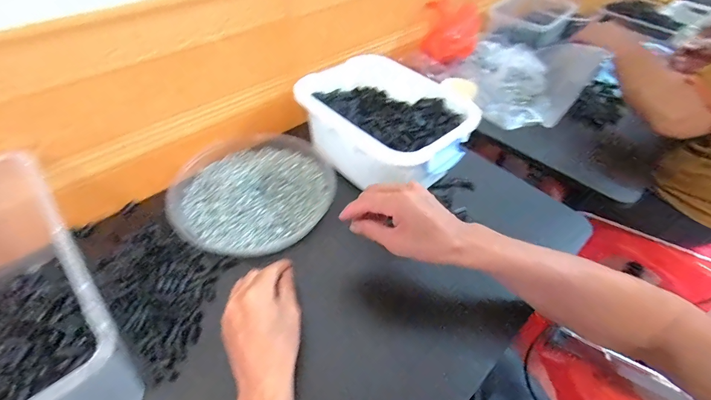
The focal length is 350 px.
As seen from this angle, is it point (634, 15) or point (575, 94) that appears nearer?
point (575, 94)

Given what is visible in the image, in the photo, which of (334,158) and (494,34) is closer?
(334,158)

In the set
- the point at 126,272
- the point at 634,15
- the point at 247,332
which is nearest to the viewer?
the point at 247,332

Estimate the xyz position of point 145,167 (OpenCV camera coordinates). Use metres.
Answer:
(-0.323, -0.050, 0.532)

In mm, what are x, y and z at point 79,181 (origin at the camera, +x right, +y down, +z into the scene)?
(-374, -25, 470)

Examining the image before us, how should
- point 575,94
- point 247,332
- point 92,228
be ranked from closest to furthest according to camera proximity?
1. point 247,332
2. point 92,228
3. point 575,94

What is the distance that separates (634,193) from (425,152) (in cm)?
38.8

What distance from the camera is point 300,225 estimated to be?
49.5 centimetres

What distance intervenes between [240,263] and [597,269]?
41.6 cm

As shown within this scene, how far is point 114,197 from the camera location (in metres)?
0.508

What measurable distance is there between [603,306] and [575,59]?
2.176ft

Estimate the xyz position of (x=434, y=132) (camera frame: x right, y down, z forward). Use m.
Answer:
(0.120, -0.102, 0.527)

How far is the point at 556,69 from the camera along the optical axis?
2.782 feet

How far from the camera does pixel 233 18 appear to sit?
0.477 metres

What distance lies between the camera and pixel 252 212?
49.0 cm

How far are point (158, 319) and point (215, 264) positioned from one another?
3.38 inches

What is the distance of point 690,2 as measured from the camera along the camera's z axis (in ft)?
5.277

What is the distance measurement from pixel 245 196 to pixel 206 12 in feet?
0.823

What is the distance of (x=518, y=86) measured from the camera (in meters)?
0.748

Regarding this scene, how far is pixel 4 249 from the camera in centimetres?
46.4

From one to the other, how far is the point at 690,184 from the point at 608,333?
24.30 inches

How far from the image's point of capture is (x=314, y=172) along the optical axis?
1.815 ft
